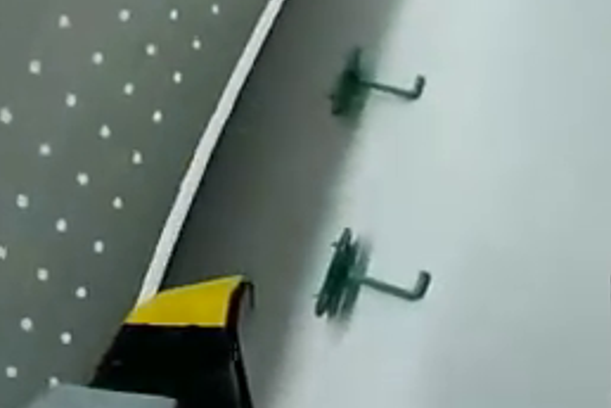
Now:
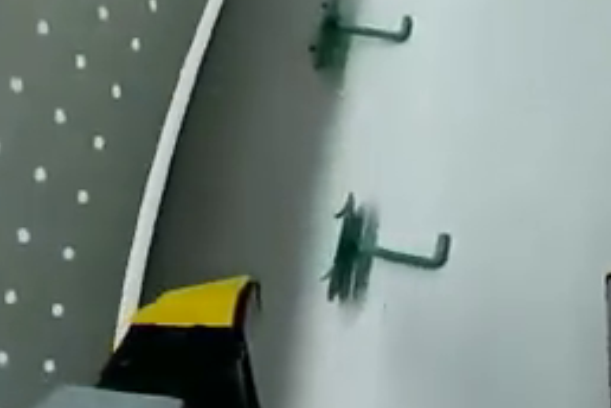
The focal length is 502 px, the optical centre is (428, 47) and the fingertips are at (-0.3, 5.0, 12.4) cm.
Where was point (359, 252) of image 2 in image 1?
[349, 279]
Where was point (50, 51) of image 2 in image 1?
[101, 77]
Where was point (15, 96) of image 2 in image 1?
[69, 112]
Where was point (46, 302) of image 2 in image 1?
[56, 329]
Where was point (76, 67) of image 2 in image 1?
[124, 93]
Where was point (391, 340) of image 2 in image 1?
[370, 359]
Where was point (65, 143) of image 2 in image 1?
[106, 158]
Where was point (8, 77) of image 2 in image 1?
[66, 93]
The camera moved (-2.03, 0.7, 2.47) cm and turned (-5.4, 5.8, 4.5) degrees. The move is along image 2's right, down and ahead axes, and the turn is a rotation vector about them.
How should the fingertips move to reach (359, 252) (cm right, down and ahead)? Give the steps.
Same point in image 1: (349, 279)
Lens distortion: noticeable, but triangulation still works here
Without the rotation = (349, 279) rotated by (5.4, -5.8, -4.5) degrees = (317, 235)
Shift in x = 317 - 359 = -42 px
Pixels from centre = 317 - 428 = -111 px
Depth = (focal length · move right - pixels from centre · move ahead) / shift = (502 · (-2.03) - (-111) · 2.47) / (-42) = (-1019.06 - (-274.17)) / (-42) = -744.89 / (-42) = 17.7 cm
Right of the camera ≈ -2.6 cm
Down from the camera ≈ 7.7 cm
Offset = (right, down, depth) - fingertips = (-2.6, 7.7, 17.7) - (-0.3, 5.0, 12.4) = (-2.3, 2.7, 5.3) cm
Would closing now pinch that exact spot? no
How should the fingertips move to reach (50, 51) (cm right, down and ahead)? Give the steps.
Same point in image 1: (101, 77)
Lens distortion: too large to triangulate
Estimated depth ≈ 15.9 cm
Right of the camera ≈ -15.1 cm
Down from the camera ≈ 0.1 cm
Offset = (right, down, depth) - fingertips = (-15.1, 0.1, 15.9) - (-0.3, 5.0, 12.4) = (-14.8, -4.9, 3.5) cm
Would closing now pinch that exact spot? no
